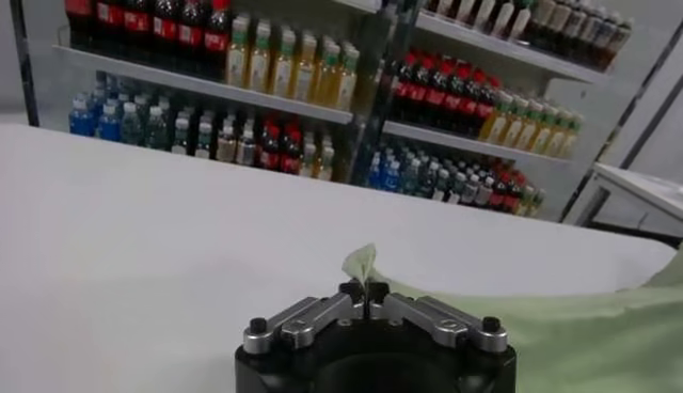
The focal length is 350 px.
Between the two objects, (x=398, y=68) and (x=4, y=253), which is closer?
(x=4, y=253)

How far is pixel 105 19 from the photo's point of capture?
972mm

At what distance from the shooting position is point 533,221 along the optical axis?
24.72 inches

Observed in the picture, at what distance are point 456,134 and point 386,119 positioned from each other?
0.948 feet

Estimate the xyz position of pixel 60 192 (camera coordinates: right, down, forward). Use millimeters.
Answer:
(-286, -10, 354)

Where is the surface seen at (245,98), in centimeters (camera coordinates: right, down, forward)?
(-30.6, -33.0, 112.2)

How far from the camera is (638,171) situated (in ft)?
7.828

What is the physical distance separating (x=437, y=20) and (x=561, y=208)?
958mm

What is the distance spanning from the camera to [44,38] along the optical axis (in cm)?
94.8

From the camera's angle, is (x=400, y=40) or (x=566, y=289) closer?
(x=566, y=289)

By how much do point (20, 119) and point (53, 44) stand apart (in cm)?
81.8

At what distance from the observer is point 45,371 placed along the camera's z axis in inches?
8.60

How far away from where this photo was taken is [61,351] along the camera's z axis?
23.0 cm

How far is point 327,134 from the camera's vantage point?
4.623 feet

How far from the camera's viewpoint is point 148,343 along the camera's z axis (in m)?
0.251

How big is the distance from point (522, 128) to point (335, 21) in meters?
0.835

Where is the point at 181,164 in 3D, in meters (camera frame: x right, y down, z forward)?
(-0.210, -0.049, 0.461)

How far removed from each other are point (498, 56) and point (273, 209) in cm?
148.6

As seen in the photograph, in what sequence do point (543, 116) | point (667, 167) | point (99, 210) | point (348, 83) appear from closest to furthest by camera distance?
point (99, 210), point (348, 83), point (543, 116), point (667, 167)

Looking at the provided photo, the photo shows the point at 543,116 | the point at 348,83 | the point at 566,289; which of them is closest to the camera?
the point at 566,289

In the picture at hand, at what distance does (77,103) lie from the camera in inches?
41.83

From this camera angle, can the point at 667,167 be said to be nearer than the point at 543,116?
No

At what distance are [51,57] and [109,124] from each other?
0.217 meters
